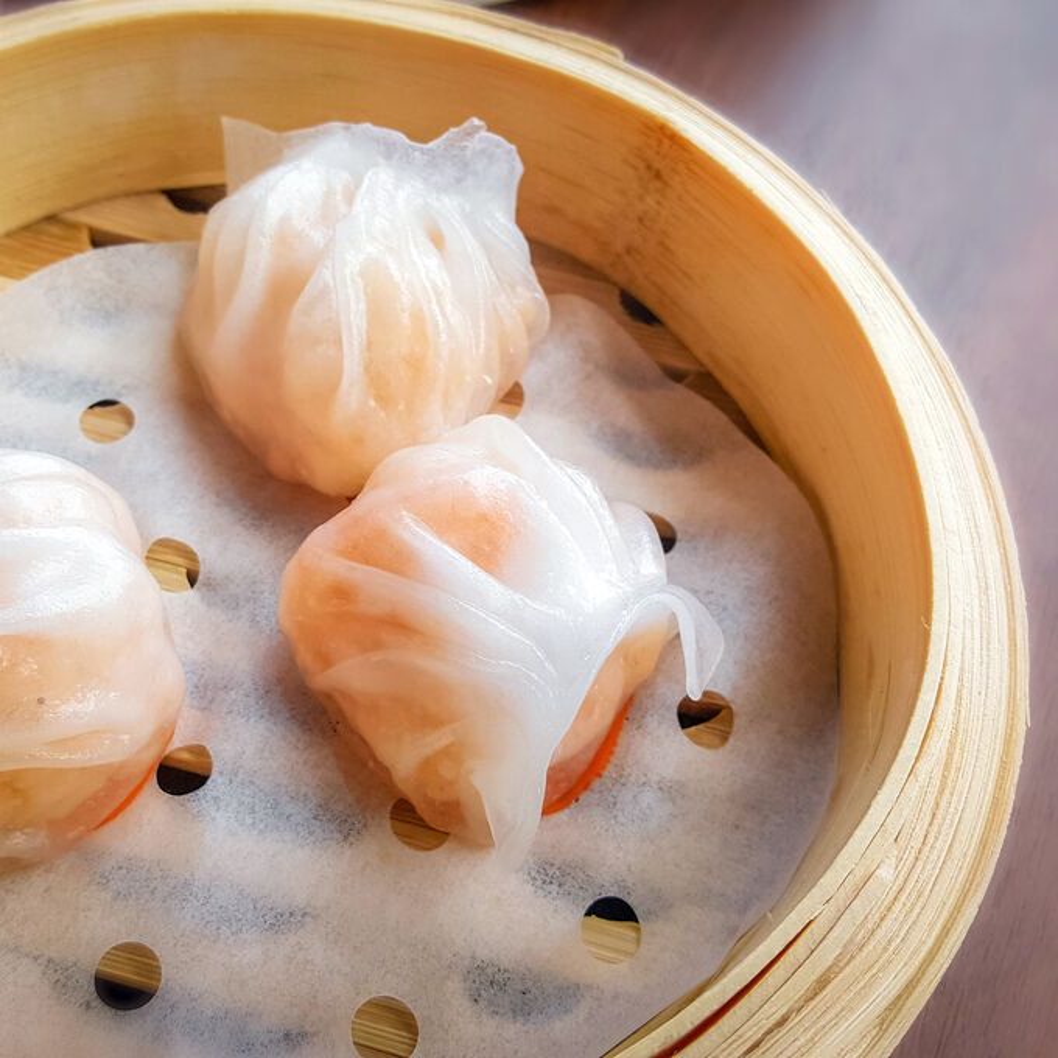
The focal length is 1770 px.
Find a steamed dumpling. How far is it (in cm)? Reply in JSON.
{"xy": [486, 624], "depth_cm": 22.0}
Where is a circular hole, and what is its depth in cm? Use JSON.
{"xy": [128, 976], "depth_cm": 21.6}
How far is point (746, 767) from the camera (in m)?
0.235
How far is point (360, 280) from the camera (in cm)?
24.1
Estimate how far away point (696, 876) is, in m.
0.227
